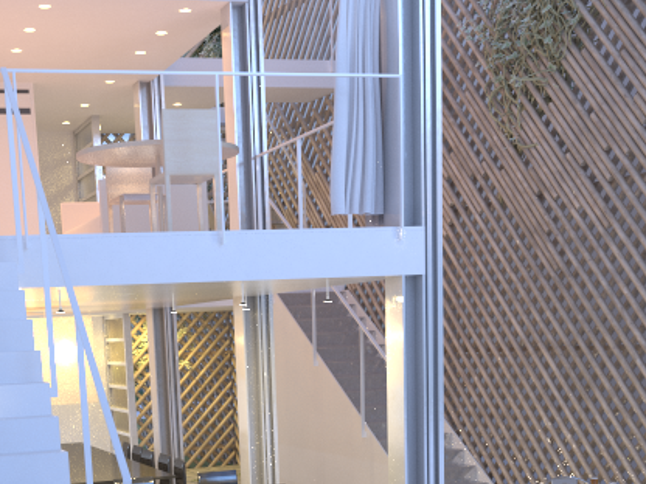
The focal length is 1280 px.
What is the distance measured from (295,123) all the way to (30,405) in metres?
6.21

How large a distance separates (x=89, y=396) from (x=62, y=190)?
3.90 meters

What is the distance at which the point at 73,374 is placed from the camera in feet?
20.7

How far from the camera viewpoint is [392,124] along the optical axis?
4823mm

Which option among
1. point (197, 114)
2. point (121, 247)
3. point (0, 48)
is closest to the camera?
point (121, 247)

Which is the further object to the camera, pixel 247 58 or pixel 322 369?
pixel 322 369

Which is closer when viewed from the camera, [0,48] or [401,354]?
[401,354]

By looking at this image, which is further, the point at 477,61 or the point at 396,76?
the point at 477,61

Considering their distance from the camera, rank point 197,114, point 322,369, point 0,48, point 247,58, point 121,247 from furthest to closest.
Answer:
point 322,369, point 0,48, point 247,58, point 197,114, point 121,247

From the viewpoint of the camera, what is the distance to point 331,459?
7.82m

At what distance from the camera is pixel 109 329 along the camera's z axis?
32.4 feet

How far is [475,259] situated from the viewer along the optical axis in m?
7.49

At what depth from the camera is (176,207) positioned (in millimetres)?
6028

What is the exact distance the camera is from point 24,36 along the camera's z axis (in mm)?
6967

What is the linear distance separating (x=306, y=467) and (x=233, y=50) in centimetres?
273

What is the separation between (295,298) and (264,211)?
2.11 metres

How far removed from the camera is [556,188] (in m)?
6.88

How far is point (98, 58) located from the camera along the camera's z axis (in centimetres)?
758

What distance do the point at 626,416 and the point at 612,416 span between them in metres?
0.10

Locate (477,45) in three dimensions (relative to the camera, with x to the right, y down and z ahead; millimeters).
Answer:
(818, -986, 7592)

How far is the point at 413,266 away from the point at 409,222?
0.55ft

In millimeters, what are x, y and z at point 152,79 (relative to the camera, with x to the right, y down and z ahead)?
(-1032, -924, 8283)

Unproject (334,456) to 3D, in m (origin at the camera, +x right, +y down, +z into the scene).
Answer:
(0.08, 1.27, 7.78)
